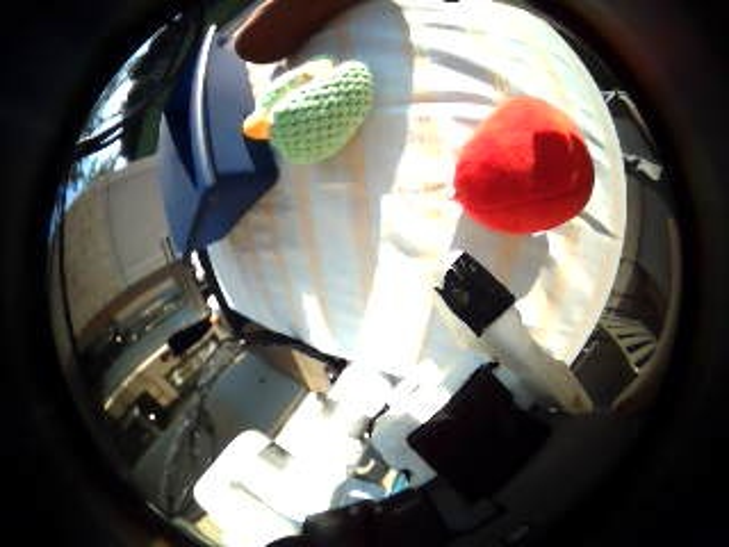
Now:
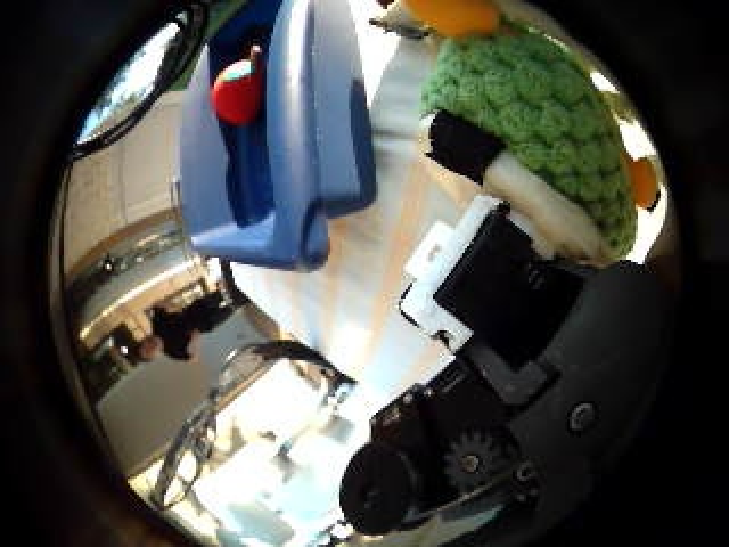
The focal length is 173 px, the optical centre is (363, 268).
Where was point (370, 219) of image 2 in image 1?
[282, 194]
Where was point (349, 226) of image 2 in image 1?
[272, 205]
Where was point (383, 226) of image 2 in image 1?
[291, 195]
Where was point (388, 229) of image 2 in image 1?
[292, 192]
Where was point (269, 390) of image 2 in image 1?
[303, 426]
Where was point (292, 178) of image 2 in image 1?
[198, 162]
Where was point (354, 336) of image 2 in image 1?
[310, 302]
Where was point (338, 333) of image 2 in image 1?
[301, 307]
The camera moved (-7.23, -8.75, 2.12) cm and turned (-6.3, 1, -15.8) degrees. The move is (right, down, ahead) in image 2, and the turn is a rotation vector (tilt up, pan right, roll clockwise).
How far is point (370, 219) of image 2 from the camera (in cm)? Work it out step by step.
In image 1: (282, 194)
Lens distortion: too large to triangulate
Depth by eye: about 14.4 cm
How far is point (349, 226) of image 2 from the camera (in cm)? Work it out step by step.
In image 1: (272, 205)
Lens distortion: too large to triangulate
Depth by eye: about 15.6 cm
